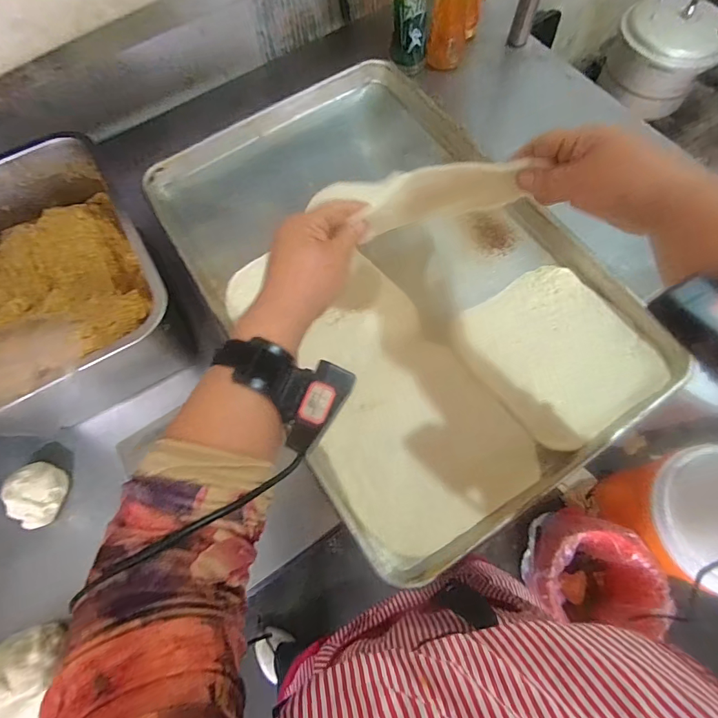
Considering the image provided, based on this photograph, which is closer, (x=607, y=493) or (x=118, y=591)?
(x=118, y=591)

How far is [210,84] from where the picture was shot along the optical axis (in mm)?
818

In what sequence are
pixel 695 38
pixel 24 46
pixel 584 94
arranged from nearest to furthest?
pixel 24 46
pixel 584 94
pixel 695 38

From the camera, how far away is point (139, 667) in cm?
20.0

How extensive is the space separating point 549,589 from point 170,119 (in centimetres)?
129.3

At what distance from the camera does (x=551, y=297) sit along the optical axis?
19.59 inches

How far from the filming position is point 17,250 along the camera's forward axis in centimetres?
57.4

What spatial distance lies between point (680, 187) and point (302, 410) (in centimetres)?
28.5

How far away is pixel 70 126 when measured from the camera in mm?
745

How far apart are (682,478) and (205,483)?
40.53 inches

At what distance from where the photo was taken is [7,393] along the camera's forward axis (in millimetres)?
416

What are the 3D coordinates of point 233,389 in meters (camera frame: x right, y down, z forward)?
(-0.086, 0.021, 0.284)

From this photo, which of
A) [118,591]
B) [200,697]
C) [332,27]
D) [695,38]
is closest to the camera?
[200,697]

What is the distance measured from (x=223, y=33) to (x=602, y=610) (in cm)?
164.9

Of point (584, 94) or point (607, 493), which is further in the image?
point (607, 493)

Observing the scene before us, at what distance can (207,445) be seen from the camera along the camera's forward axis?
0.27 metres

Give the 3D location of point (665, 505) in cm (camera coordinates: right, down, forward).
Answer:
(67.6, 32.4, 91.6)

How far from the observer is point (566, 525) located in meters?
1.03

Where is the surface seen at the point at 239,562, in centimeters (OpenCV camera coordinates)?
(-8.0, 13.5, 27.6)

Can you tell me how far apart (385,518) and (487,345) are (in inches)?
8.65

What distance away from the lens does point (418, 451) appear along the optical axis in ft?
1.43

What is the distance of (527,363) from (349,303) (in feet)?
0.71

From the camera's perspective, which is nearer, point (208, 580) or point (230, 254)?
point (208, 580)
